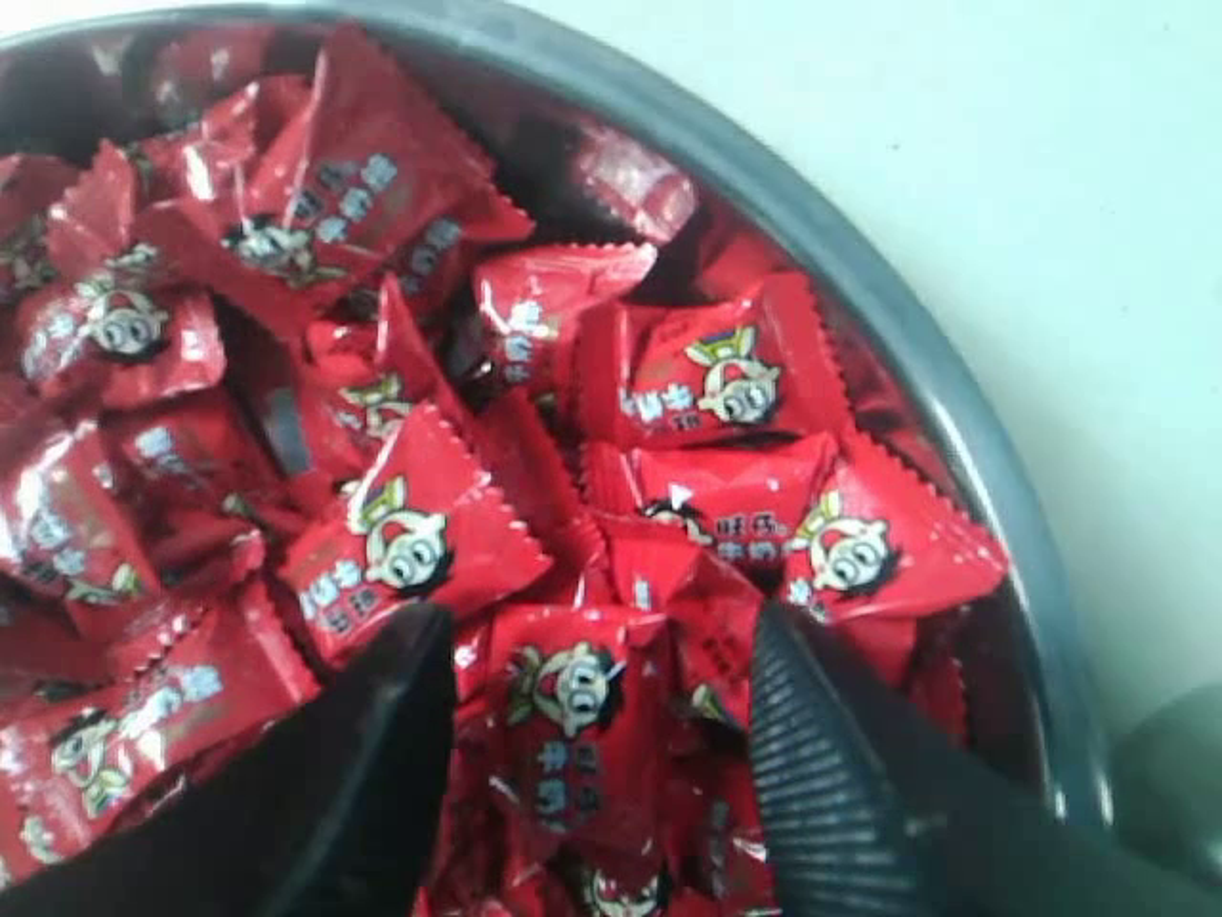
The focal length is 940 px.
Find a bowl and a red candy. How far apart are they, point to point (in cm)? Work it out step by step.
Bowl: pixel (69, 75), depth ≈ 13.6 cm
Red candy: pixel (673, 377), depth ≈ 13.8 cm
Gap across the image ≈ 9.7 cm
Depth gap = 13.8 - 13.6 = 0.2 cm
Straight-line distance = √(gap across the image² + depth gap²) = √(9.7² + 0.2²) = 9.7 cm
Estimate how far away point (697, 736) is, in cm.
14.7
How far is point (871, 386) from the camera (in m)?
0.128
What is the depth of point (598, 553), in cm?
14.4
